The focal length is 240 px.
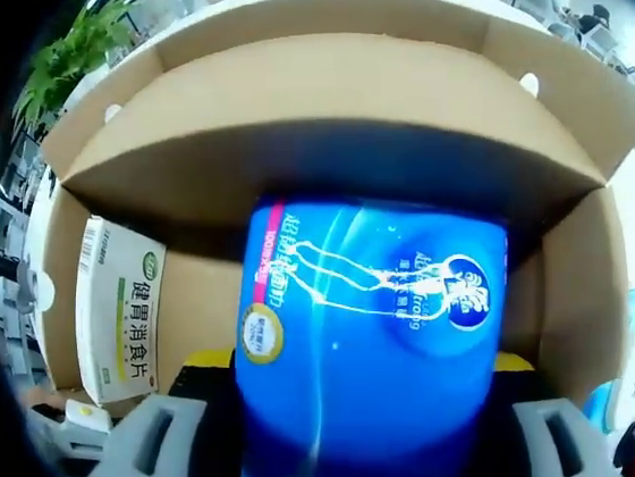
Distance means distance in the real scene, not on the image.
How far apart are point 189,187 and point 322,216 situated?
0.064 metres

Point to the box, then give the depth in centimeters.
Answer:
(310,116), 5.2 centimeters

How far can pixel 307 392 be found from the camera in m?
0.064

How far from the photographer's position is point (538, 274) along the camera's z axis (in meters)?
0.067

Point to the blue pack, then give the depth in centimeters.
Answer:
[366, 343], 6.5 centimeters

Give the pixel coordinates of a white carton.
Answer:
[123, 320]

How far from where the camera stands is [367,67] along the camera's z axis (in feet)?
0.226

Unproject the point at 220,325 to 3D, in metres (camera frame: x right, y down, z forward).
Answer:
(-0.063, 0.054, 0.137)

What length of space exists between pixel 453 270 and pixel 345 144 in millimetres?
49

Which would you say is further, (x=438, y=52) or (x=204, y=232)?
(x=204, y=232)

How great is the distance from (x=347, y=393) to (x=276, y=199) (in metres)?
0.069

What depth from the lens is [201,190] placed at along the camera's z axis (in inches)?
3.77

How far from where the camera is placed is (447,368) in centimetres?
5.7

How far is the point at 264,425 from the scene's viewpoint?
0.210ft

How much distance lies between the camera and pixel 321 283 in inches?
2.84

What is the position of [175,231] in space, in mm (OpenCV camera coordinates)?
(-112, -7, 164)

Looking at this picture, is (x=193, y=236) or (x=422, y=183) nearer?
(x=422, y=183)

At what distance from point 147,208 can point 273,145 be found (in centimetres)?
12.1

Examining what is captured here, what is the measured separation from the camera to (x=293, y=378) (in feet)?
0.217

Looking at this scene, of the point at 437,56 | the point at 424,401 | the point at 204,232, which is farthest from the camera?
the point at 204,232
